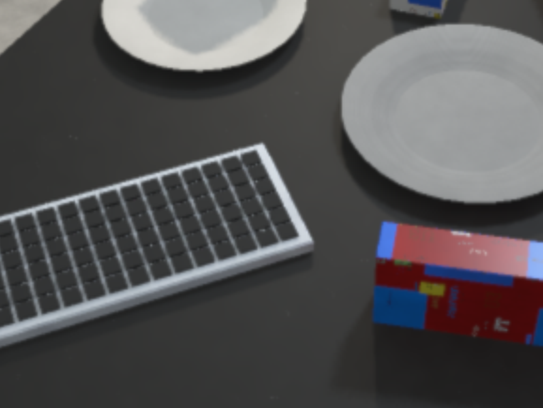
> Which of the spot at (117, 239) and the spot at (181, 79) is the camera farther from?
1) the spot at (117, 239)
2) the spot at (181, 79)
2
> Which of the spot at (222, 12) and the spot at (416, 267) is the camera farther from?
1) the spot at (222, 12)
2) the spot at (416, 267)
1
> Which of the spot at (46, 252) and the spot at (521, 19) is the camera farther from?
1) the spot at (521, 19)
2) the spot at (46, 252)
1
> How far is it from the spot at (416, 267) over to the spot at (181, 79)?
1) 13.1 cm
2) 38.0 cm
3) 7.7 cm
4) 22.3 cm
2
